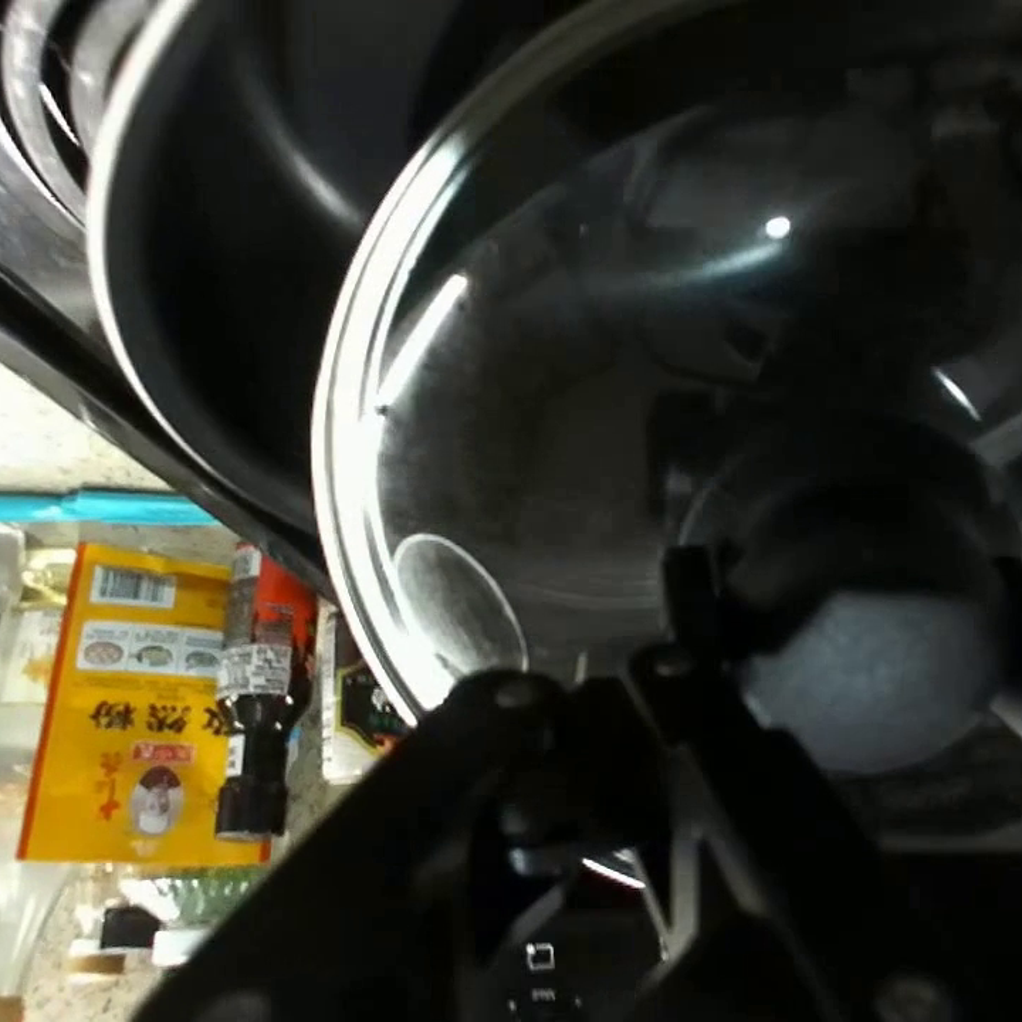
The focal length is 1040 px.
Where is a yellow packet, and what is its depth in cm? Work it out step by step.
Pixel: (129, 764)
Endpoints: (142, 861), (153, 555)
Size in the image = √((153 - 142)² + (861 - 555)²) = 306 px
True size ≈ 16.7 cm
Depth = focal length × true size / size in the image = 1040 × 16.7 / 306 = 56.8 cm
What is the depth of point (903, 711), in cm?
14.9
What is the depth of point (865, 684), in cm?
14.7
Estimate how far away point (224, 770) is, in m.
0.57
